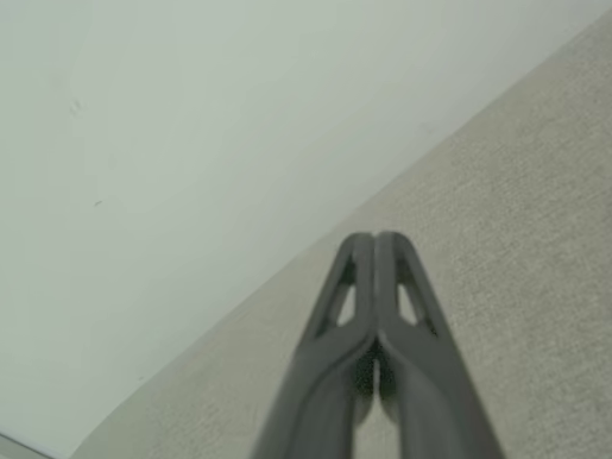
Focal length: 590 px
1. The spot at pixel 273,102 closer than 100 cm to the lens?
yes
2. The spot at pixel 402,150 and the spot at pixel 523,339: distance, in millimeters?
Around 456 mm.
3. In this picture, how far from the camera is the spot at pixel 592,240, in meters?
About 0.241 m.
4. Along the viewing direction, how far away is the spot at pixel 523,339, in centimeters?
The camera is 23.9 cm from the spot at pixel 523,339.
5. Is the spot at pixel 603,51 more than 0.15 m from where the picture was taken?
yes
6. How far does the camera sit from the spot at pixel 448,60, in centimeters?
60.3 cm or so.
